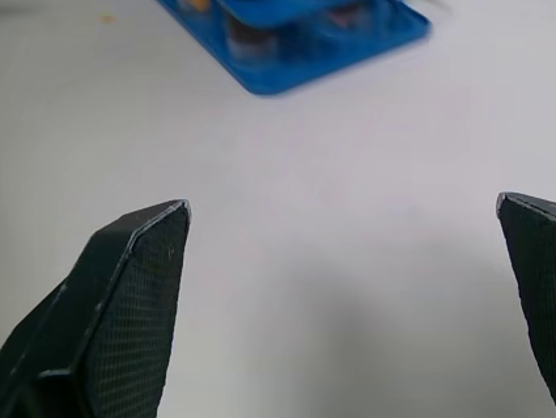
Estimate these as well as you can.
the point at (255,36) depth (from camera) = 269 mm
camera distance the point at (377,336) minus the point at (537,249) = 77 mm
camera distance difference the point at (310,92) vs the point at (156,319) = 193 mm
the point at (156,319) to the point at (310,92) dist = 212 mm
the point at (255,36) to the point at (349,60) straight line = 56 mm
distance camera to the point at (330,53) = 290 mm
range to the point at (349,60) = 288 mm
